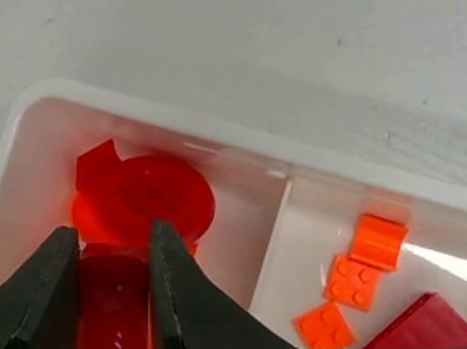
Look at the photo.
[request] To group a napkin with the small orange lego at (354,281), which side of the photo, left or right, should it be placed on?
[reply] right
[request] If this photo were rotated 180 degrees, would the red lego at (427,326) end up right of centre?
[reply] no
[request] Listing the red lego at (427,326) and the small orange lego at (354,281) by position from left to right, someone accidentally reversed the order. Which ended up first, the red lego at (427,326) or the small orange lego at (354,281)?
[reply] the red lego
